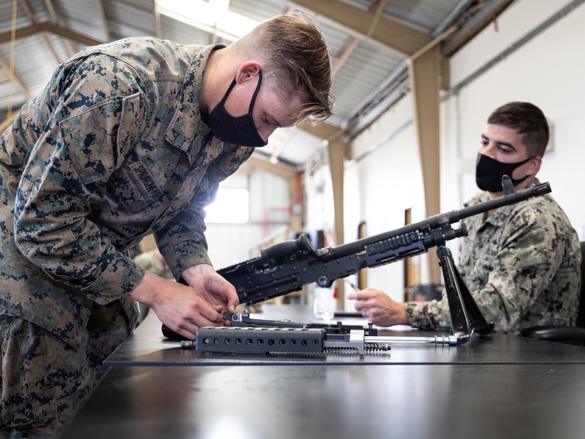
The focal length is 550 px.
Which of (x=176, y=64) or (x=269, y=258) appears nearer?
(x=176, y=64)

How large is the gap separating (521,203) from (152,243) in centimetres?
416

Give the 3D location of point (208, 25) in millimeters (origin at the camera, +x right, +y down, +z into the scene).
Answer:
(-942, -2174, 6105)

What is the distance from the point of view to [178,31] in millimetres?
6770

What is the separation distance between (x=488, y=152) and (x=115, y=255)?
1.41 meters

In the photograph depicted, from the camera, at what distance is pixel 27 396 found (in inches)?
41.4

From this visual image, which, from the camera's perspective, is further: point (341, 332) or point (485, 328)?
point (485, 328)

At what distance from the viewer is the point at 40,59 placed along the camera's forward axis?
27.2 feet

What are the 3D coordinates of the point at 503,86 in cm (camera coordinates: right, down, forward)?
(158, -100, 411)

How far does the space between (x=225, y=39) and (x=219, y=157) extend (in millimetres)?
5082

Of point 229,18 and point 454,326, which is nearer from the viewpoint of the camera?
point 454,326

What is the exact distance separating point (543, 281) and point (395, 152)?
17.3 feet

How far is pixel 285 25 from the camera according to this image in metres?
1.12

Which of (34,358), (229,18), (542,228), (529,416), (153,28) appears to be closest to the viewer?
(529,416)

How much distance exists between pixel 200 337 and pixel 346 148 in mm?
8491

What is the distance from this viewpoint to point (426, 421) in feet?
1.73

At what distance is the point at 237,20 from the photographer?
5.59 metres

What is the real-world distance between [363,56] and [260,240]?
792 cm

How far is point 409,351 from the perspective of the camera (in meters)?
1.07

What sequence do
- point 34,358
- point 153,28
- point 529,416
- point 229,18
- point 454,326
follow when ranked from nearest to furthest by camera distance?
point 529,416 < point 34,358 < point 454,326 < point 229,18 < point 153,28

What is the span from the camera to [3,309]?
3.47 feet

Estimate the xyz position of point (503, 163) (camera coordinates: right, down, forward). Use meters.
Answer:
(0.74, -0.20, 1.92)

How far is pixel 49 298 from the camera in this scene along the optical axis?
109cm
